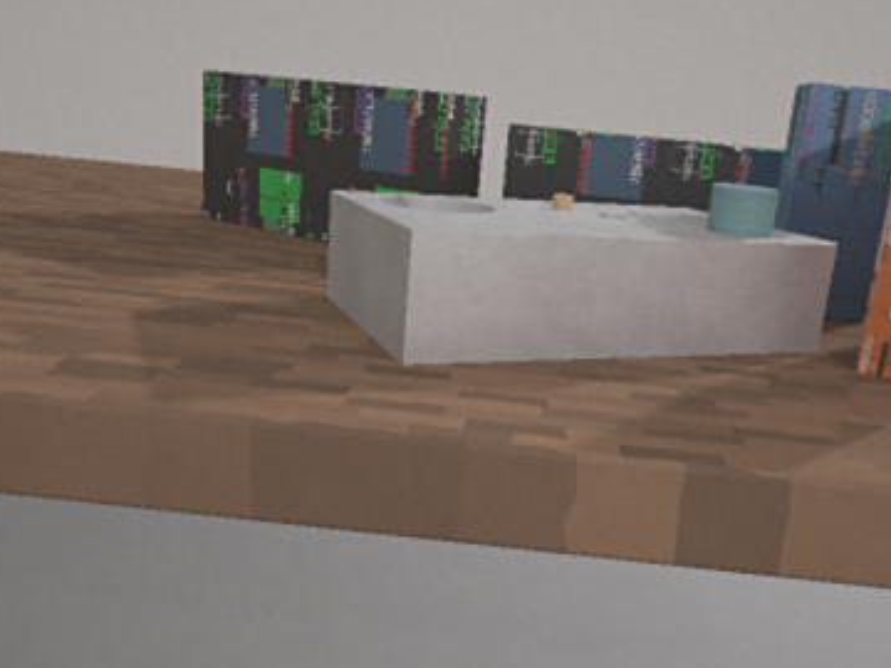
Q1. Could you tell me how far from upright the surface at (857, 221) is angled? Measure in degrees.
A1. 0

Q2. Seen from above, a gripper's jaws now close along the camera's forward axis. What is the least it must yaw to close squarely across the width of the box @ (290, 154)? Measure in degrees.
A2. 35

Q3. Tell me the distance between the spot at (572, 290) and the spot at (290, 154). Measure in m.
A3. 0.268

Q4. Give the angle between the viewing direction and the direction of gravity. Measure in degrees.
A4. 76

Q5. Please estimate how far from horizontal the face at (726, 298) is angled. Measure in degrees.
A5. 90

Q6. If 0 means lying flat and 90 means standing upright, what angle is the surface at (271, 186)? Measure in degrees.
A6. 90

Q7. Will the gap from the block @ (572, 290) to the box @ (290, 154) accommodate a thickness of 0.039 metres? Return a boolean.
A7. true

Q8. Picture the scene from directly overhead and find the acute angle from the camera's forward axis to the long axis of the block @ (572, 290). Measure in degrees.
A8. 68

